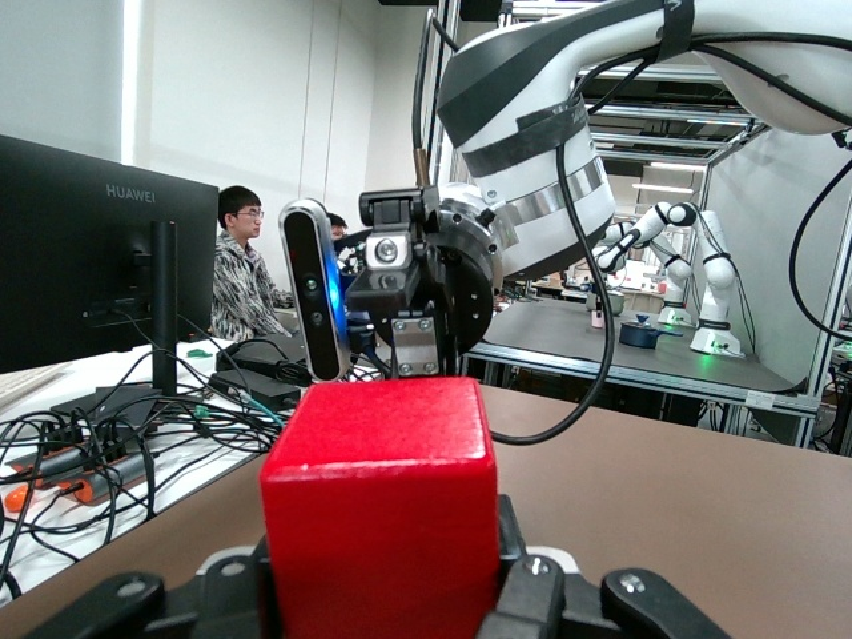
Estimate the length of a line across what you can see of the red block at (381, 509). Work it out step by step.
Physical size: about 4.9 cm
Edge pixels: (265, 514), (497, 506)
Size in the image = sqrt((497 - 265)^2 + (514 - 506)^2) = 232 px
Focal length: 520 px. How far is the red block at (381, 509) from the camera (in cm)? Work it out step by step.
Distance = focal length * physical size / size in the image = 520 * 4.9 / 232 = 11.0 cm
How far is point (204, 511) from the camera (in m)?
0.60
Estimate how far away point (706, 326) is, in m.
2.15
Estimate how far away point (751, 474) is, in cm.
91.6
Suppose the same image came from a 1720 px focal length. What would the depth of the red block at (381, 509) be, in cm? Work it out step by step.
Distance = focal length * physical size / size in the image = 1720 * 4.9 / 232 = 36.3 cm
